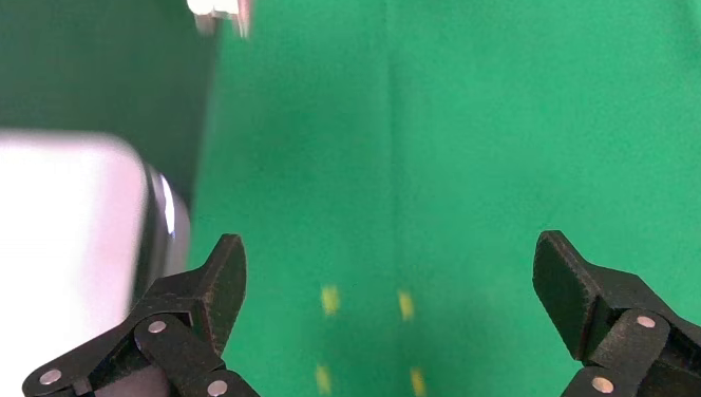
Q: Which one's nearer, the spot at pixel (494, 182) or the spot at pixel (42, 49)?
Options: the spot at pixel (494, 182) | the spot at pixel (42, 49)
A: the spot at pixel (494, 182)
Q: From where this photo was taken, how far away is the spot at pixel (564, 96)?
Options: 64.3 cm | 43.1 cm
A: 43.1 cm
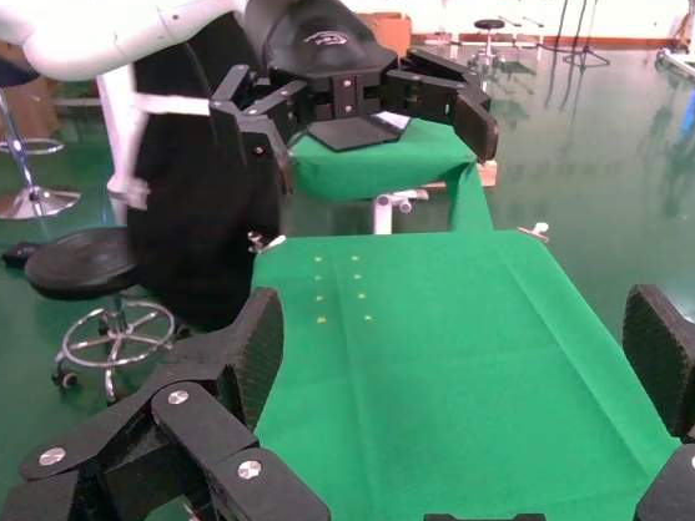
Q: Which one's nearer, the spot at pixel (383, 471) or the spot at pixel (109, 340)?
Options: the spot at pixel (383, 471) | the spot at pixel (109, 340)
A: the spot at pixel (383, 471)
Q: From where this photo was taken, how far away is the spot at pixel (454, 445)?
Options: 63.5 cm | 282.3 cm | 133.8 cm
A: 63.5 cm
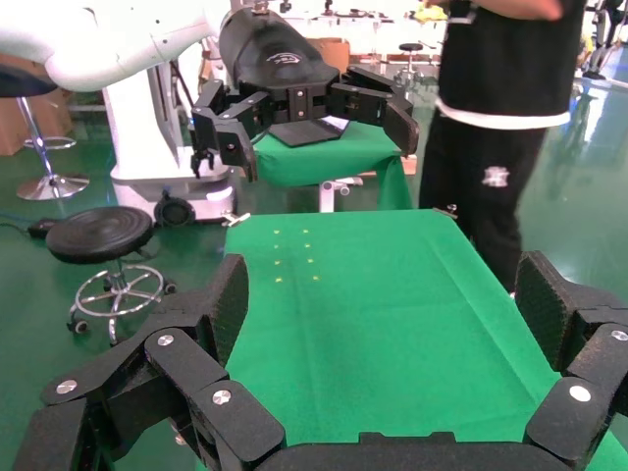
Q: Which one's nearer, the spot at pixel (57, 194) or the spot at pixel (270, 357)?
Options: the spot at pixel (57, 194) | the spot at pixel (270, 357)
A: the spot at pixel (270, 357)
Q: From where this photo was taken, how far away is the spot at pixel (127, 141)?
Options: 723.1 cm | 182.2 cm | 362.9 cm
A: 182.2 cm
